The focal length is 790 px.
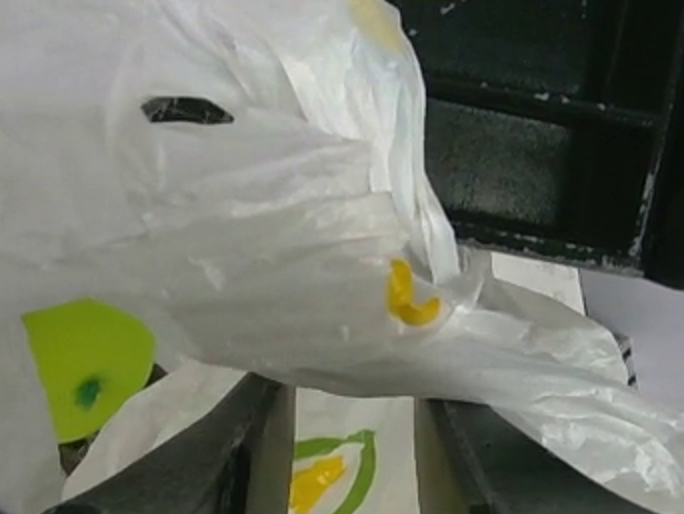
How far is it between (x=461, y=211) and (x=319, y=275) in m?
0.03

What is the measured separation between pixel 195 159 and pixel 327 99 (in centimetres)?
2.0

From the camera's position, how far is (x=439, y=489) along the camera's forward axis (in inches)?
4.32

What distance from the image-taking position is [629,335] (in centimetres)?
76.4

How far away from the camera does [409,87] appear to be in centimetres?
11.6

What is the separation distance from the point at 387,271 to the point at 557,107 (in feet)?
0.13

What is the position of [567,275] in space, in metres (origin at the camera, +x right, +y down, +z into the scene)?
(0.196, 0.016, 0.677)

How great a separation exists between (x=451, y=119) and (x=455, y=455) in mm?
55

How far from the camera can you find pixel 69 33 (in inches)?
4.24

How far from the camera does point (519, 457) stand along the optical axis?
0.10m

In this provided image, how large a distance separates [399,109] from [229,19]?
2.7 centimetres

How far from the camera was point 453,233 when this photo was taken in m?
0.12

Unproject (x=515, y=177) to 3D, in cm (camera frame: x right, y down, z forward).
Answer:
(2.8, -1.3, 12.7)

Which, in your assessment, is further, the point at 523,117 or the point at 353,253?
the point at 523,117

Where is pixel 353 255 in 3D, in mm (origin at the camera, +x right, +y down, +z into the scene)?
(2, 0, 105)

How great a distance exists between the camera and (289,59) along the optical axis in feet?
0.36

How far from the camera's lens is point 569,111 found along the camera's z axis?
12.2 centimetres

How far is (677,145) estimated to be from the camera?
11.8cm
